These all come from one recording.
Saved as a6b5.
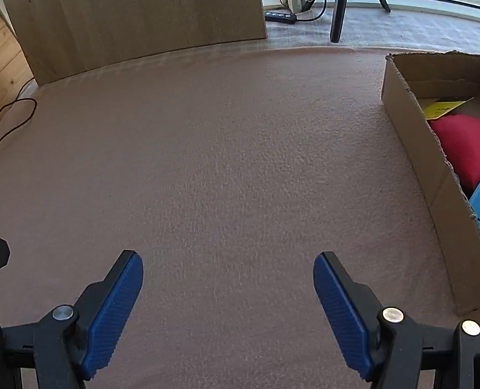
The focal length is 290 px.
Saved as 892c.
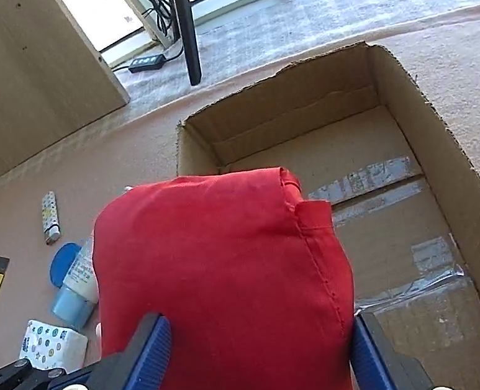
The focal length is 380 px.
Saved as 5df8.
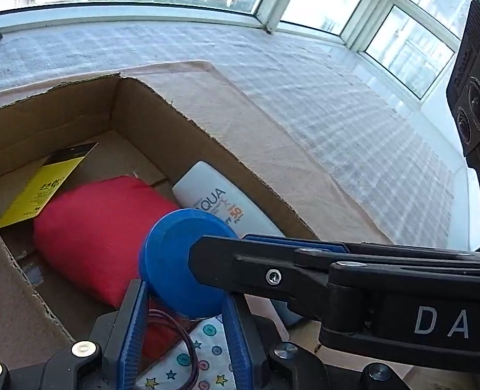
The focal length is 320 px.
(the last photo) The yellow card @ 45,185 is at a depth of 0.191 m.
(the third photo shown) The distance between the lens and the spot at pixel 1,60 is 0.300 m.
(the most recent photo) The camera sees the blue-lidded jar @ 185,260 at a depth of 0.122 m.
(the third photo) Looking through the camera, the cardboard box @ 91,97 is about 0.245 m away.
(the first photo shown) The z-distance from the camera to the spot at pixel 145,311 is 0.228 m.
